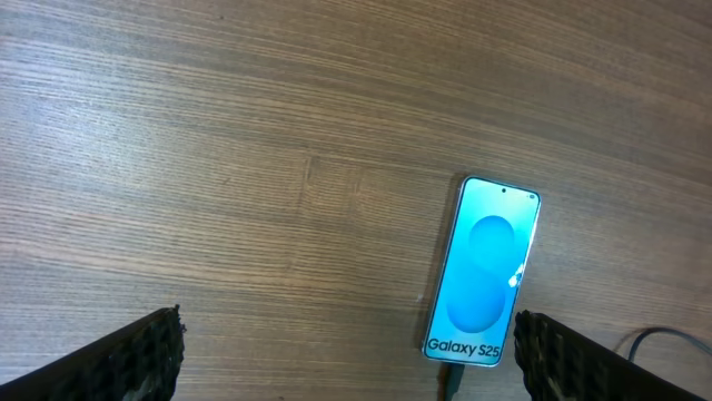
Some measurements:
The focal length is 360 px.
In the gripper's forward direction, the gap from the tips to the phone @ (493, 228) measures 17.3 centimetres.
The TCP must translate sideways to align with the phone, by 10.7 centimetres to the right.
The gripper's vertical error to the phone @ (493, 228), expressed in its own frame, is 7.1 centimetres down.
